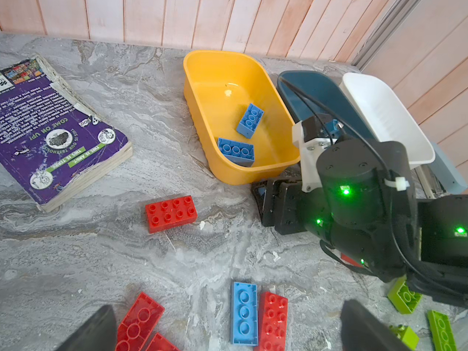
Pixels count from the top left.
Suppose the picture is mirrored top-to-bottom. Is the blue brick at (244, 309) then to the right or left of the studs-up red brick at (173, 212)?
right
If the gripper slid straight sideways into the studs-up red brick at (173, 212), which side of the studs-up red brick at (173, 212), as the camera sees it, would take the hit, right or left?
right
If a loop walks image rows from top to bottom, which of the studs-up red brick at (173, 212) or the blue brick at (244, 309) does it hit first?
the studs-up red brick
